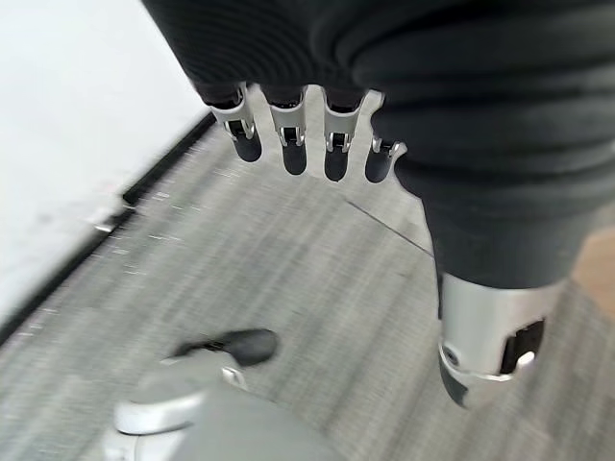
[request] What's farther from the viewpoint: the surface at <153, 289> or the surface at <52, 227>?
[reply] the surface at <153, 289>
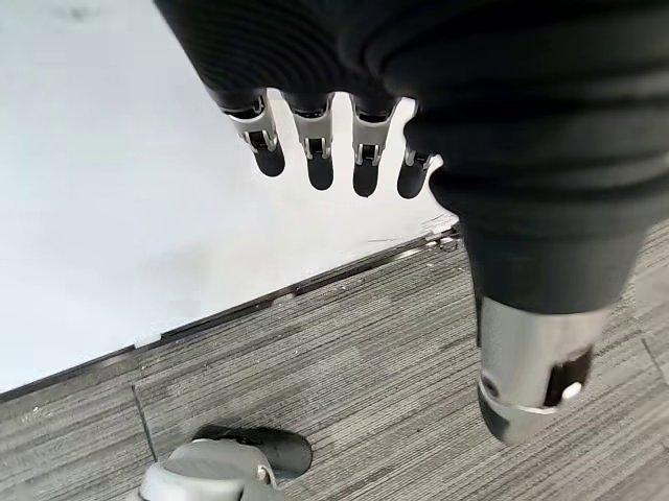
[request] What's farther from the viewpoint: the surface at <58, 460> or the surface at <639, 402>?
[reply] the surface at <639, 402>
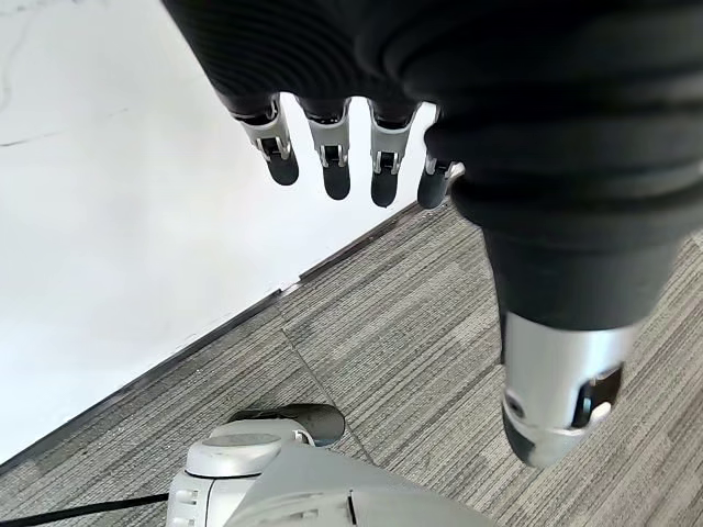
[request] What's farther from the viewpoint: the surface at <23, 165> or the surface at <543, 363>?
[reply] the surface at <23, 165>
